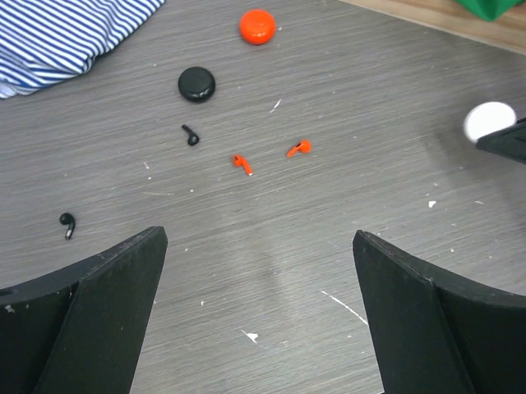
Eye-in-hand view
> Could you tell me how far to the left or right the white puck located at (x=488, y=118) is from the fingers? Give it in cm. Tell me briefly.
Looks like 25.7 cm right.
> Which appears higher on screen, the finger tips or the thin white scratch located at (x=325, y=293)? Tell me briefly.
The finger tips are higher in the shot.
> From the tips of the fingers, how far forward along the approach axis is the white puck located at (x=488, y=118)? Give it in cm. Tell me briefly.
About 21.9 cm, forward only.
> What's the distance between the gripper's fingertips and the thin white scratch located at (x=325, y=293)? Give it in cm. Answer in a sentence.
It measures 26.4 cm.
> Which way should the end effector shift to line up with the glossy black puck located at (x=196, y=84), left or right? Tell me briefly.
Should be left.
